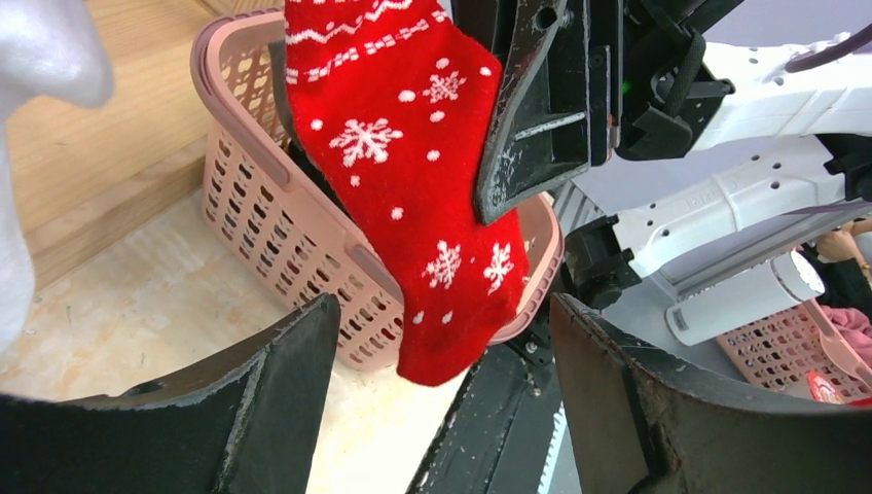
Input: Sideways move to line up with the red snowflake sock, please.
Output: 1.8 cm left
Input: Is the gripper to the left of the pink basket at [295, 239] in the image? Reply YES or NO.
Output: NO
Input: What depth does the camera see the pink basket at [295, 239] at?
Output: approximately 32.0 cm
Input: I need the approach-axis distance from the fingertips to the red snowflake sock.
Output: approximately 6.3 cm
